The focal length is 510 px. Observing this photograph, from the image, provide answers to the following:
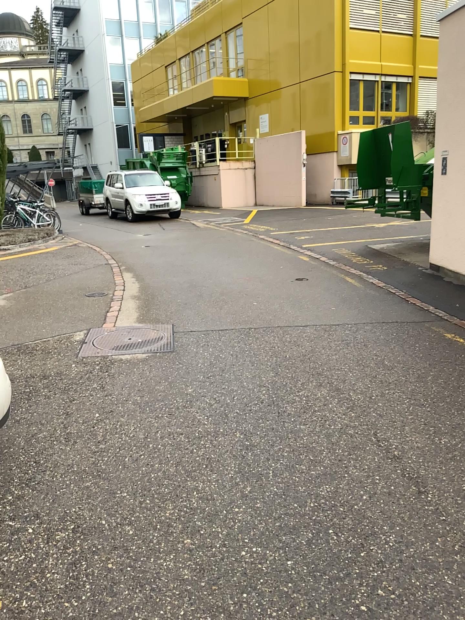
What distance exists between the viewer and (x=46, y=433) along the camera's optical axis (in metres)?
3.14

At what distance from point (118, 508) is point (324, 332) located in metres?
2.90

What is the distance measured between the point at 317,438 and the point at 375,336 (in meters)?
1.99

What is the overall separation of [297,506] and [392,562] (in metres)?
0.49

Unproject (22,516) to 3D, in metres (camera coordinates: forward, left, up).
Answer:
(2.41, 0.98, -1.00)

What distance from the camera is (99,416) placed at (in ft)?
11.0

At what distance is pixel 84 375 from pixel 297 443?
1.86m

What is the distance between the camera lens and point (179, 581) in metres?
2.02

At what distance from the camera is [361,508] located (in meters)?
2.42

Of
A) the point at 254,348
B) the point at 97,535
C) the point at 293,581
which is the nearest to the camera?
the point at 293,581

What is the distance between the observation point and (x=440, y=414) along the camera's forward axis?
3336mm

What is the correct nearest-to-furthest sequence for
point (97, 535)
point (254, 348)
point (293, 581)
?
point (293, 581), point (97, 535), point (254, 348)

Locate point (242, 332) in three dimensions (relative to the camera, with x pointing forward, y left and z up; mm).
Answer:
(4898, -102, -272)

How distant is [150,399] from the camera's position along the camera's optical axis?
3596 millimetres

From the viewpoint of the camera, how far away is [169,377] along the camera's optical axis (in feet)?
13.0

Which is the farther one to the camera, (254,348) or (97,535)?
(254,348)

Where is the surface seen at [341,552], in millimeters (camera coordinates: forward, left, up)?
(2148, -459, -1039)

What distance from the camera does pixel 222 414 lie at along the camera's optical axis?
133 inches

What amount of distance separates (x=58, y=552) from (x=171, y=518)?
0.50 metres

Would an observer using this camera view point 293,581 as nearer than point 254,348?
Yes

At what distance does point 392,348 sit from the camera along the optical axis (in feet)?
14.9

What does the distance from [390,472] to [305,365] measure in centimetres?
151
